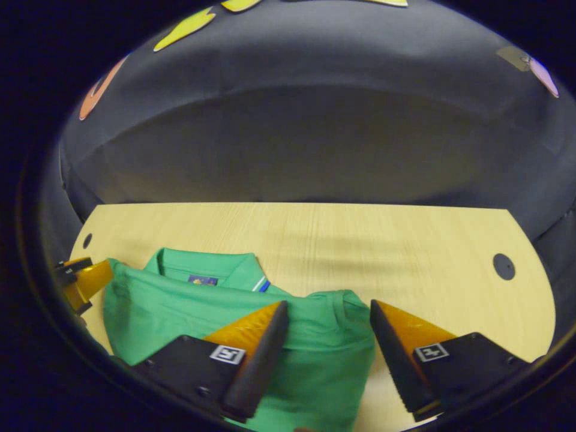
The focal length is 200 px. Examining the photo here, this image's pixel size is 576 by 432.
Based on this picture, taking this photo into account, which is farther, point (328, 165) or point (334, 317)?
point (328, 165)

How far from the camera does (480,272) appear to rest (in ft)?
0.457

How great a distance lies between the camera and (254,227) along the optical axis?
25.9cm

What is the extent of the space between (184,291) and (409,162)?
322mm

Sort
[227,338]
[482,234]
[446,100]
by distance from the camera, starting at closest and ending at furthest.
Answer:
[227,338]
[446,100]
[482,234]

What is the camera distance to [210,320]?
15.3 cm

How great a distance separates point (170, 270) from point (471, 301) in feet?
1.209

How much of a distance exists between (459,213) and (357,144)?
226mm

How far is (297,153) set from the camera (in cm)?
22.4

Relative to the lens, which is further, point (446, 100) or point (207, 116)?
point (207, 116)

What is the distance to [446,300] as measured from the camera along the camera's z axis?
0.131m

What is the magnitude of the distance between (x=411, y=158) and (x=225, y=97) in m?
0.242

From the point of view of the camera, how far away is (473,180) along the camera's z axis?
0.189m

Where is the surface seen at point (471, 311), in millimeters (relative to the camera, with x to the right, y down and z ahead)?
(191, 120, 108)

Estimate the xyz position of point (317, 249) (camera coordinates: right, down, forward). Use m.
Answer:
(0.034, 0.044, 0.217)

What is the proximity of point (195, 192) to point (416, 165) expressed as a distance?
13.36 inches

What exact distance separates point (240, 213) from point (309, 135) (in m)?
0.159

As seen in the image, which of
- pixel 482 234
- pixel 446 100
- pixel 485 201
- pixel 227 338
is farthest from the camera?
pixel 485 201

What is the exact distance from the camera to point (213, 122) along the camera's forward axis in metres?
0.198

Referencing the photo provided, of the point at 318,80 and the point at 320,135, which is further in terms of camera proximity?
the point at 320,135

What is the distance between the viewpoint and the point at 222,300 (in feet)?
0.547

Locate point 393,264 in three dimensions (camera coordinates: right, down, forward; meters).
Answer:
(0.115, 0.063, 0.184)

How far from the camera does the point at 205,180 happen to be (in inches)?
10.86
